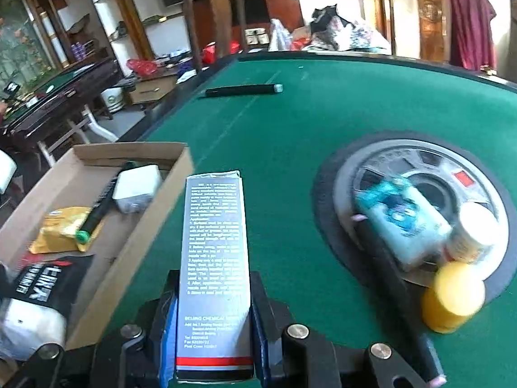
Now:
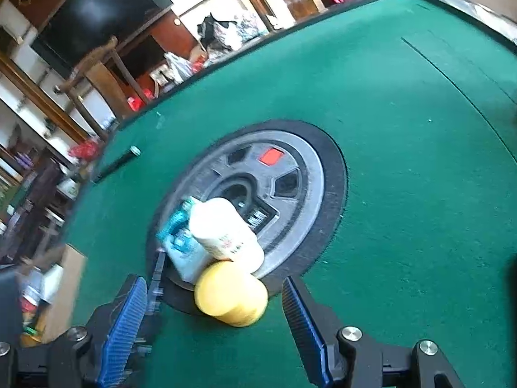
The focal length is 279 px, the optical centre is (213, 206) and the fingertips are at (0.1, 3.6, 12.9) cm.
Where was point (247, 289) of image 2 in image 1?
[480, 297]
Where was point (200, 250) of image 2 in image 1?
[430, 236]
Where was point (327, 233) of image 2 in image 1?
[511, 270]
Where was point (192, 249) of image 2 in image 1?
[418, 230]
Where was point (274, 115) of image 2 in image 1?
[455, 142]
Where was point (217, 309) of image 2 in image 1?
[462, 308]
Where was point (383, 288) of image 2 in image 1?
out of view
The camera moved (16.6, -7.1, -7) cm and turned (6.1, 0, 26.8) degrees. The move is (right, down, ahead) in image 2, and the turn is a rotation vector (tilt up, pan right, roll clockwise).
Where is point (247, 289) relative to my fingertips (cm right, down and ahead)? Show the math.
Match in image 1: (480, 297)
Lens distortion: too large to triangulate
Depth ≈ 17.8 cm
Right of the camera ≈ 2.3 cm
Down from the camera ≈ 5.5 cm
From the fingertips = (right, down, depth) − fingertips = (2.3, 5.5, 17.8) − (0.1, 3.6, 12.9) = (2.2, 1.9, 4.9) cm
If I closed now, would that point be between the fingertips? no
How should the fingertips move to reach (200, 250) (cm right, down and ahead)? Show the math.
Match in image 1: (430, 236)
Lens distortion: too large to triangulate
Depth ≈ 22.8 cm
Right of the camera = (x − centre x) × depth ÷ focal length = (200 − 213) × 22.8 ÷ 279 = -1.1 cm
Down from the camera = (y − centre y) × depth ÷ focal length = (250 − 206) × 22.8 ÷ 279 = 3.6 cm
From the fingertips = (right, down, depth) − fingertips = (-1.1, 3.6, 22.8) − (0.1, 3.6, 12.9) = (-1.2, 0.0, 9.9) cm
If I closed now, would that point be between the fingertips? no
